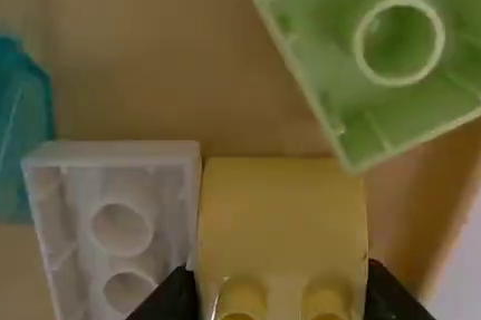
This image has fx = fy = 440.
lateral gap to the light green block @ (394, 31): right by 1.8cm
